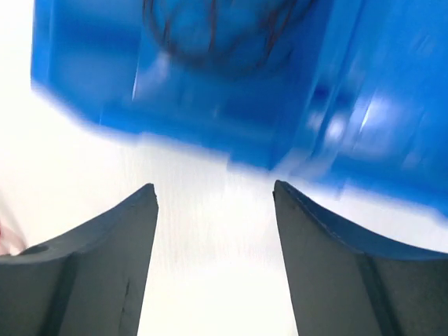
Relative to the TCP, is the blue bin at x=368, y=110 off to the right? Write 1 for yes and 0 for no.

1

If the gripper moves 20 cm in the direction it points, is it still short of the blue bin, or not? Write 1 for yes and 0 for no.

0

